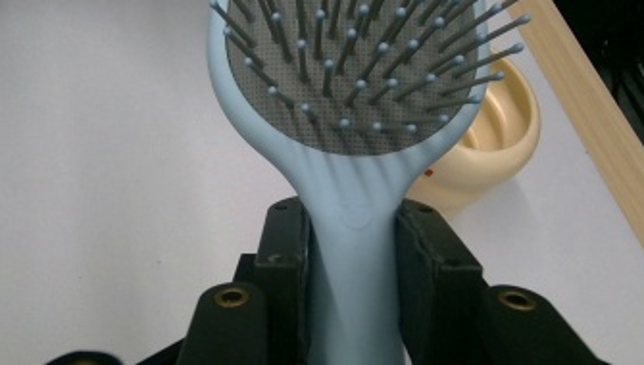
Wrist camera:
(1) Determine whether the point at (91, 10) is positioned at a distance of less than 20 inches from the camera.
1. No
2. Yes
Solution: 2
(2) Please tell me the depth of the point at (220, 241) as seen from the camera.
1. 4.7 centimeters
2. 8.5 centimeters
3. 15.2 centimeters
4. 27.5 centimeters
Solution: 4
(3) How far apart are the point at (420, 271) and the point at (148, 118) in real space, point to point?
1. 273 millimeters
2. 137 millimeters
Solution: 1
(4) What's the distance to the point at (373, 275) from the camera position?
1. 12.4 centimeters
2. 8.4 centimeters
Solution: 2
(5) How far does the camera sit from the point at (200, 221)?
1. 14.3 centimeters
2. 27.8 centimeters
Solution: 2
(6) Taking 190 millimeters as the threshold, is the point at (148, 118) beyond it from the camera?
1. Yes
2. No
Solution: 1
